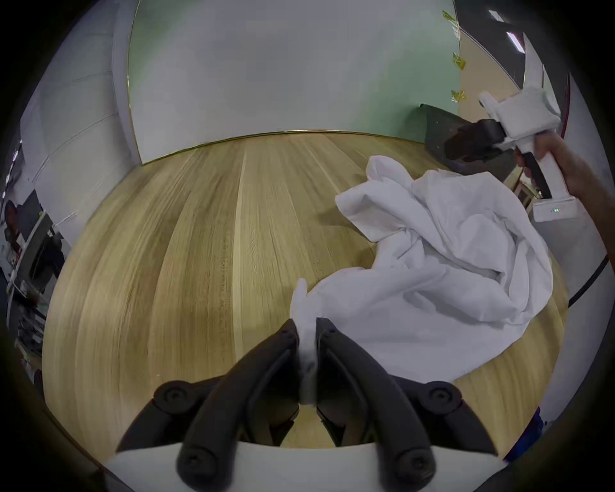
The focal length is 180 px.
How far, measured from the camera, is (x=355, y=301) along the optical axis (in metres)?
0.125

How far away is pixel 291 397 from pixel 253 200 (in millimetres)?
209

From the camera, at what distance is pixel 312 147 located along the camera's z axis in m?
0.360

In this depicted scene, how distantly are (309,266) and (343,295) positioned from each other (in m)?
0.042

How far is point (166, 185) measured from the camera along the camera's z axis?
0.255 m

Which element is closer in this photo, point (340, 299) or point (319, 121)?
point (340, 299)

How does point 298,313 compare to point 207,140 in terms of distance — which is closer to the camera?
point 298,313

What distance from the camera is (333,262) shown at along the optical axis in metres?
0.159

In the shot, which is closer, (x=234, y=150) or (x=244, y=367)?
(x=244, y=367)

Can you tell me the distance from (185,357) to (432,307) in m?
0.202

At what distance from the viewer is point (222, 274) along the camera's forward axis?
5.74 inches

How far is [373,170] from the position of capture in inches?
9.15

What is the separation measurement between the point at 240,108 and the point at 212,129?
9.0 centimetres

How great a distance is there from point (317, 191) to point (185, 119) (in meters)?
0.431

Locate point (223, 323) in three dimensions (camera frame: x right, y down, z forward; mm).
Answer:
(-63, 57, 118)

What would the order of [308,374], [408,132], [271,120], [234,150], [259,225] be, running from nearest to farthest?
1. [308,374]
2. [259,225]
3. [234,150]
4. [271,120]
5. [408,132]

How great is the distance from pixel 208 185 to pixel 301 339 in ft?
0.853

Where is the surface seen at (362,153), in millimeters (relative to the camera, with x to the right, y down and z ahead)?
(121, -206, 358)

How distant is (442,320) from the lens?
0.397 feet

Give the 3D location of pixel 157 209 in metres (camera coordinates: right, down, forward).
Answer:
(-0.224, -0.056, 0.208)

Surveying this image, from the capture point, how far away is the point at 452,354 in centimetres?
10.1

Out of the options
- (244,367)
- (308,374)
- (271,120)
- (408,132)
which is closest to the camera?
(244,367)

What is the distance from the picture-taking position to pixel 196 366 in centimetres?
9.4
